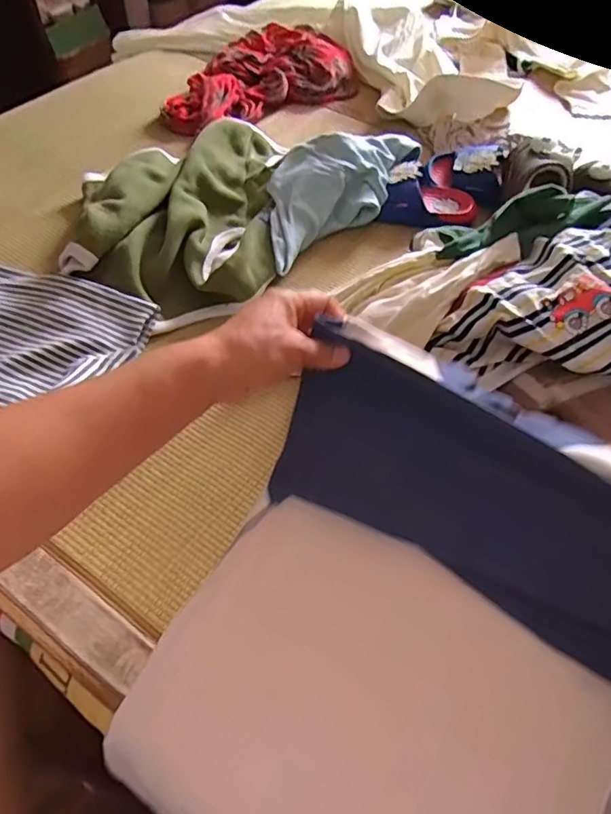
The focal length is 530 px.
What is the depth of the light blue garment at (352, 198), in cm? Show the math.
Opposite edges: (270, 236), (419, 144)
Physical size ≈ 23.7 cm
Size in the image = √((419 − 270)² + (236 − 144)²) = 175 px
Depth = focal length × physical size ÷ size in the image = 530 × 23.7 ÷ 175 = 71.8 cm
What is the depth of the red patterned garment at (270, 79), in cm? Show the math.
Opposite edges: (160, 110), (352, 59)
Physical size ≈ 35.4 cm
Size in the image = √((352 − 160)² + (110 − 59)²) = 199 px
Depth = focal length × physical size ÷ size in the image = 530 × 35.4 ÷ 199 = 94.3 cm
